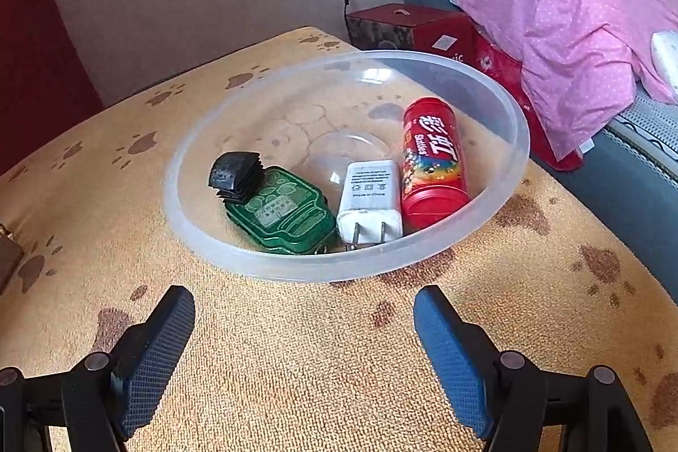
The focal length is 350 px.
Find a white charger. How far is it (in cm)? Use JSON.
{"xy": [368, 217], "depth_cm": 15.9}
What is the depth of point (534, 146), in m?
1.008
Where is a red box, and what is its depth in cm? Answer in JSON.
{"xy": [444, 33], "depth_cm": 108.3}
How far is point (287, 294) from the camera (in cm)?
16.4
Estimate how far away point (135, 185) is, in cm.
28.1
